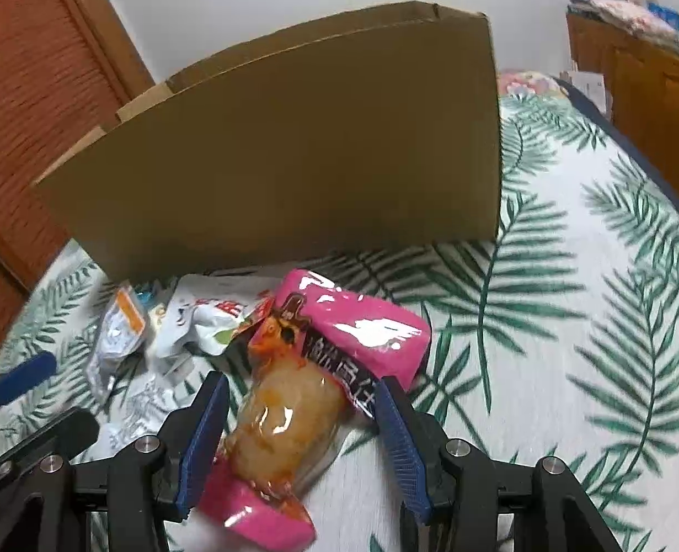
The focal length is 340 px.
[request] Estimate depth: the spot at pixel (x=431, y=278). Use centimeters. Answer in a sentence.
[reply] The spot at pixel (x=431, y=278) lies at roughly 17.8 centimetres from the camera.
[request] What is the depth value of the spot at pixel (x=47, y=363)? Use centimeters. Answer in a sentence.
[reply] The distance from the camera to the spot at pixel (x=47, y=363) comes out to 15.6 centimetres.
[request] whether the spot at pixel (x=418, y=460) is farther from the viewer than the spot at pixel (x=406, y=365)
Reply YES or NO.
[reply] NO
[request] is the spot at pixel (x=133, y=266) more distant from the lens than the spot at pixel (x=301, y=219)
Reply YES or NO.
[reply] YES
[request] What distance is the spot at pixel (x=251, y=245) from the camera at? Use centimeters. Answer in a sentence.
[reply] From the lens, the spot at pixel (x=251, y=245) is about 20.7 centimetres away.
